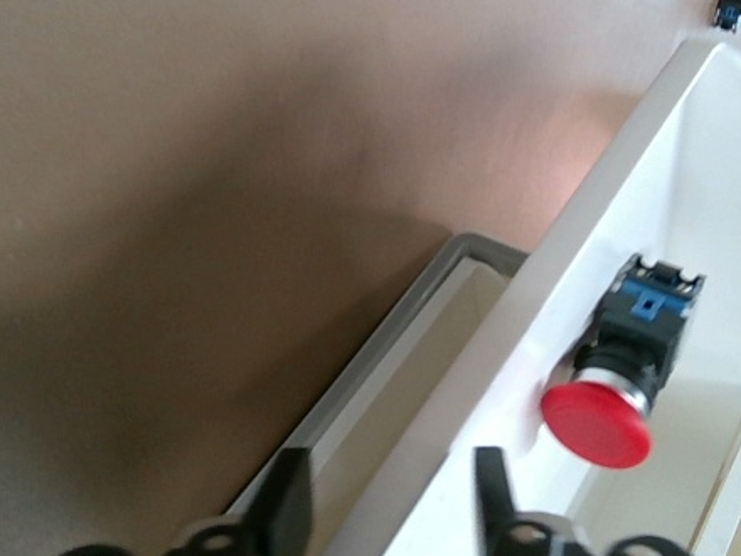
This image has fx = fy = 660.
> The red-capped button — how wide is it in reality? [centimeters] Tell me briefly.
The red-capped button: about 4.0cm.
> How far from the camera would you say the red-capped button is? [centimeters] Tell me briefly.
Maybe 22.5cm.
